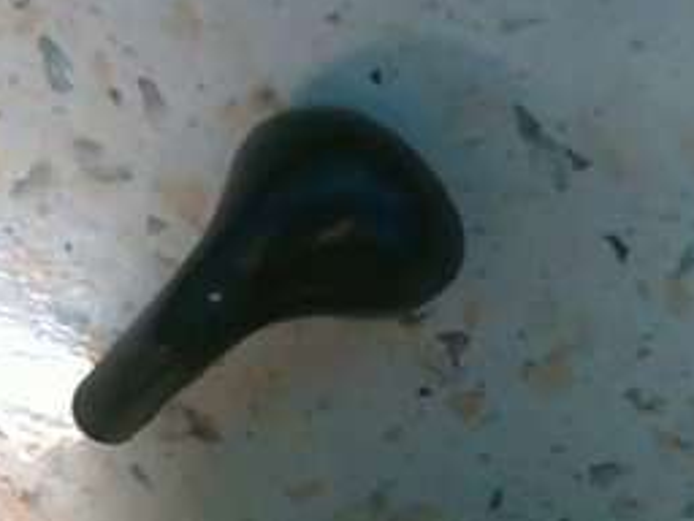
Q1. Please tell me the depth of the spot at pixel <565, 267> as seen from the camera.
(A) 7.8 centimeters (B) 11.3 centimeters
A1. (A) 7.8 centimeters

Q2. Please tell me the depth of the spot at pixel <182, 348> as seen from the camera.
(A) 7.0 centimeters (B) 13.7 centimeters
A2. (A) 7.0 centimeters

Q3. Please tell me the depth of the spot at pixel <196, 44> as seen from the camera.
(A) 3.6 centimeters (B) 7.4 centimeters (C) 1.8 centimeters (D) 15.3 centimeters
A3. (B) 7.4 centimeters

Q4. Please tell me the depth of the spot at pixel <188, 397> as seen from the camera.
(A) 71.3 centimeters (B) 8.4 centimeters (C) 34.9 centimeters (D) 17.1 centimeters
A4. (B) 8.4 centimeters

